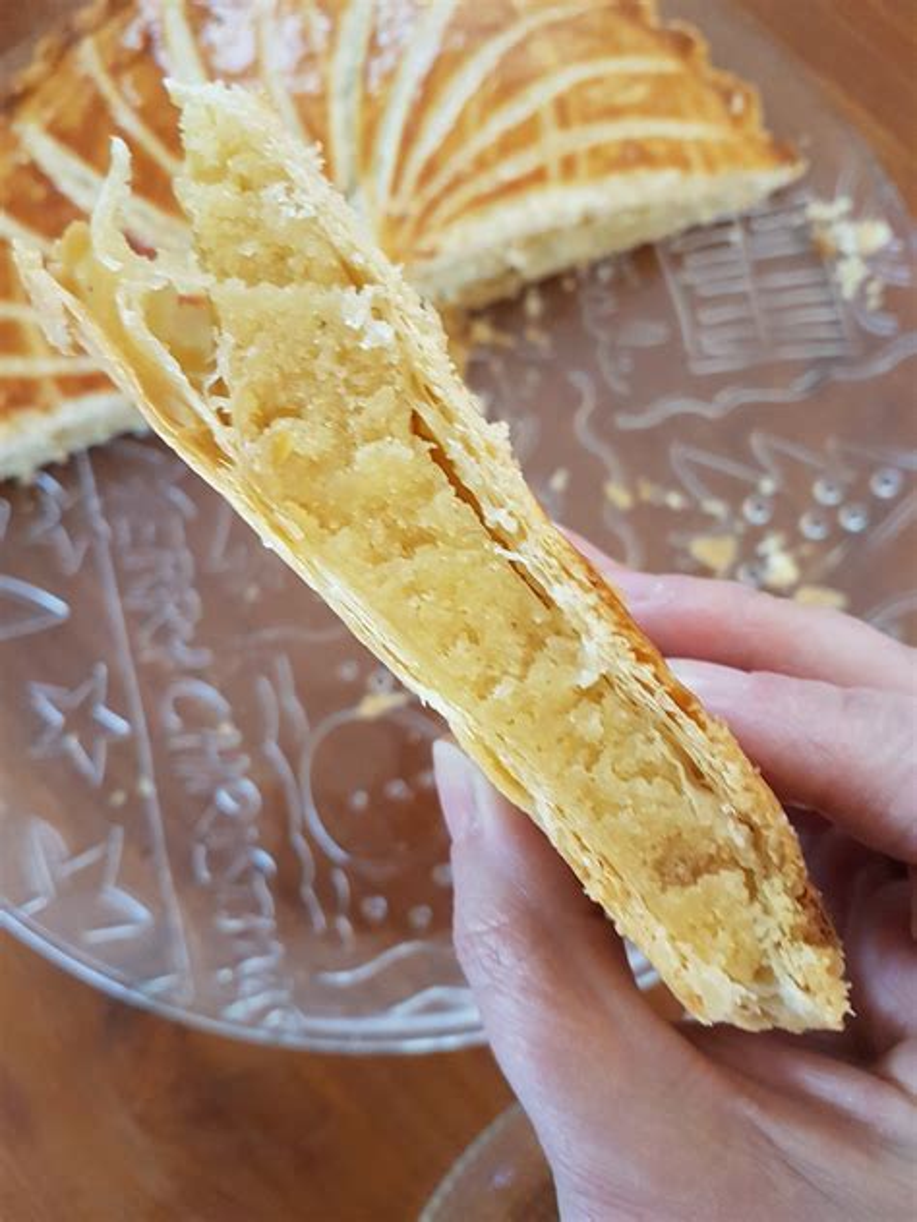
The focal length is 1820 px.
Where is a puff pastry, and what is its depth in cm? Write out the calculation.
Location: (438, 550)
Edges: (120, 147), (825, 1021)
Span in pixels = sqrt((825 - 120)**2 + (1021 - 147)**2) = 1123 px
Actual span ~ 12.5 cm
Distance = focal length * actual span / span in pixels = 1820 * 12.5 / 1123 = 20.3 cm
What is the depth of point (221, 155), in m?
0.20
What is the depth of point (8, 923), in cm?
30.0
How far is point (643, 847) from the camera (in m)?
0.21
